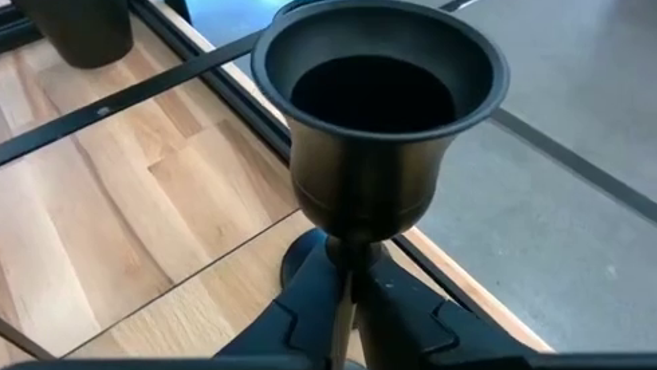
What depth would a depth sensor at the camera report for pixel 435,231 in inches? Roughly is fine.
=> 52 inches
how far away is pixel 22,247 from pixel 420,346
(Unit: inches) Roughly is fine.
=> 15 inches
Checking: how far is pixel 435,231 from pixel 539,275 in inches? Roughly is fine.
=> 12 inches
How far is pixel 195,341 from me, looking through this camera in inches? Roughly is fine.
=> 9 inches
